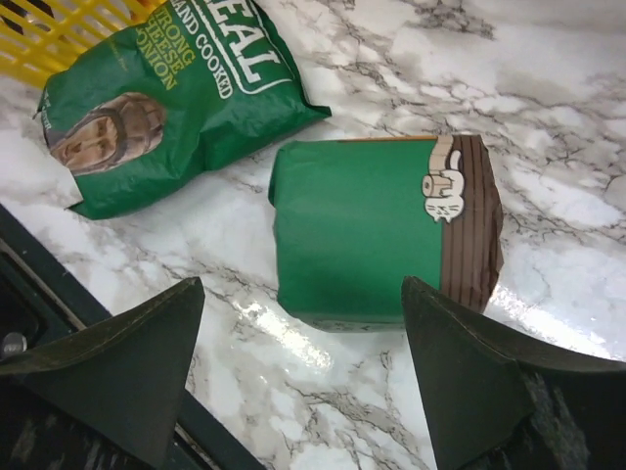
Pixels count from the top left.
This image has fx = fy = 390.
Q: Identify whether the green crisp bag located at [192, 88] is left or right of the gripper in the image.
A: left
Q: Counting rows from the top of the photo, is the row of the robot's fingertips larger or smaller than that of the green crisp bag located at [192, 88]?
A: larger
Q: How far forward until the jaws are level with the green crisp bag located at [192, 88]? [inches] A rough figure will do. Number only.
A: 9
